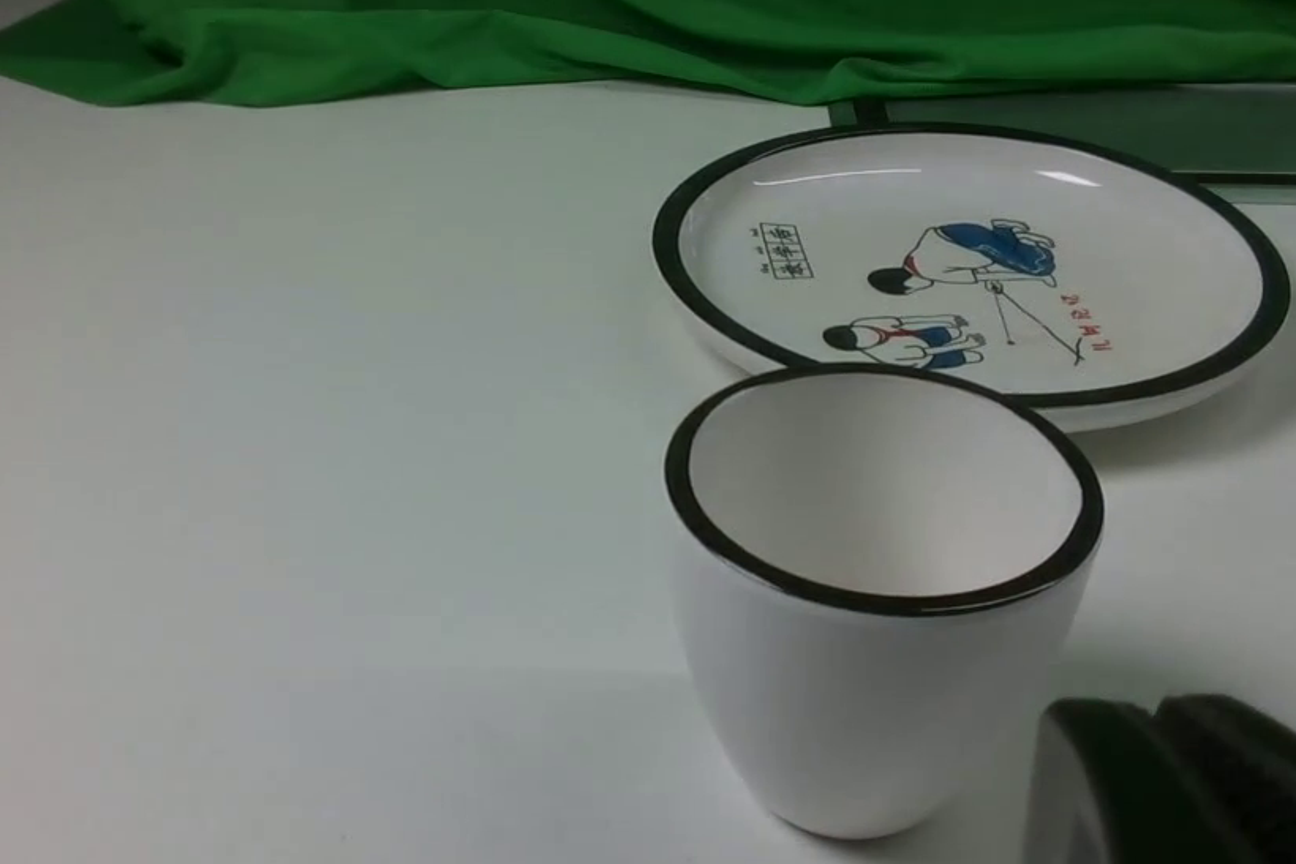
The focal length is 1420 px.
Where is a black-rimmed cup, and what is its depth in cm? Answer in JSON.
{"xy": [868, 646], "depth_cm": 23.0}
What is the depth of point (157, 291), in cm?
48.3
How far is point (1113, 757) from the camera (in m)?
0.104
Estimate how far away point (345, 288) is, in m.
0.481
